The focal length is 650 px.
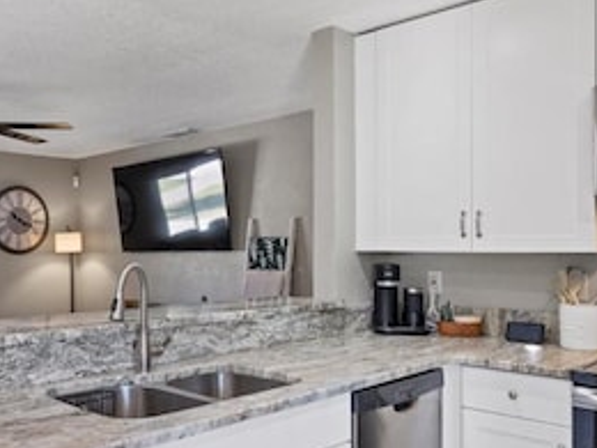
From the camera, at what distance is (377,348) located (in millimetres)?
2943

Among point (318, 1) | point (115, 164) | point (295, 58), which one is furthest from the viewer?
point (115, 164)

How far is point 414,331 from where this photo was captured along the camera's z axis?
3.36m

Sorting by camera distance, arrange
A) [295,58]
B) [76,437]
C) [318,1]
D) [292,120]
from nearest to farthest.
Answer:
[76,437]
[318,1]
[295,58]
[292,120]

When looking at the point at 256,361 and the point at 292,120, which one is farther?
the point at 292,120

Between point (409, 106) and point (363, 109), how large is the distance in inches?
9.6

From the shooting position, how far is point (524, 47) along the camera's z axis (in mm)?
2974

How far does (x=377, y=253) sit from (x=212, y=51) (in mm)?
1438

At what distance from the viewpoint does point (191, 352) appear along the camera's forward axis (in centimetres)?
251

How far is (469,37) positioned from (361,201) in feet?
2.88

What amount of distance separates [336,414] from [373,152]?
158 centimetres

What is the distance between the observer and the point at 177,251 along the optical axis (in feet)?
20.5

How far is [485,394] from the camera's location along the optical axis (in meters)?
2.66

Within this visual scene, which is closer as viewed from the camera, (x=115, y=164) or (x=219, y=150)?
(x=219, y=150)

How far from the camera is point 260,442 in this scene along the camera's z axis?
1.86 meters

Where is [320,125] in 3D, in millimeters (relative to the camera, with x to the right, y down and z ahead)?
(84, -498, 3421)

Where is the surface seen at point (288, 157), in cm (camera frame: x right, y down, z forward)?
(-12, -54, 542)

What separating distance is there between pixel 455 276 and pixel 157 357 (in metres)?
1.77

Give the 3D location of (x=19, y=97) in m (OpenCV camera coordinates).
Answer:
(-2.01, -0.91, 4.45)

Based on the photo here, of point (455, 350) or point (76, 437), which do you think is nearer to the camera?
point (76, 437)

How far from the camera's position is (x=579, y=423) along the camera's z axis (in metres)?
2.40

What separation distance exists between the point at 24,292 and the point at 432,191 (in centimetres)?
522

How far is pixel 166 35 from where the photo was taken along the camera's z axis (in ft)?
11.0
